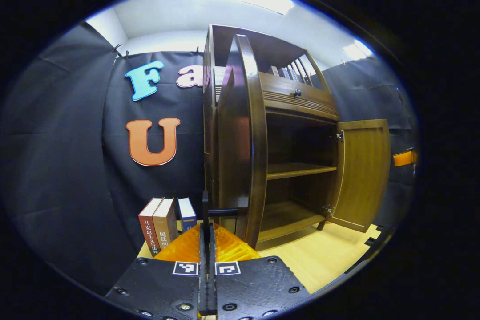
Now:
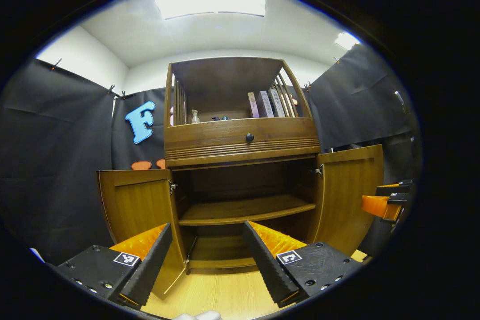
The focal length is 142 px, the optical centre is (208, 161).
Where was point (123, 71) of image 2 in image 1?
[125, 38]
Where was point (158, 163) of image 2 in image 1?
[160, 122]
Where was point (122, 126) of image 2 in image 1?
[120, 82]
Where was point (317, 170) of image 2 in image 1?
[337, 135]
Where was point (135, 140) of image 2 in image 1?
[135, 97]
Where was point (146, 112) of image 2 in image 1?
[152, 70]
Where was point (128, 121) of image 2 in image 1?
[129, 78]
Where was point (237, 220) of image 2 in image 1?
[285, 174]
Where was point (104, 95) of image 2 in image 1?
[108, 52]
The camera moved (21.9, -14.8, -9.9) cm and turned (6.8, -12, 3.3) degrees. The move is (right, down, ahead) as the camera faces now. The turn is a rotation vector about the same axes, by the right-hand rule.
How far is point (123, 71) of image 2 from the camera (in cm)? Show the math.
Same point in image 1: (125, 38)
Lens distortion: too large to triangulate
Depth by eye ~ 125.6 cm
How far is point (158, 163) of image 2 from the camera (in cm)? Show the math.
Same point in image 1: (160, 122)
Lens distortion: too large to triangulate
Depth by eye ~ 89.0 cm
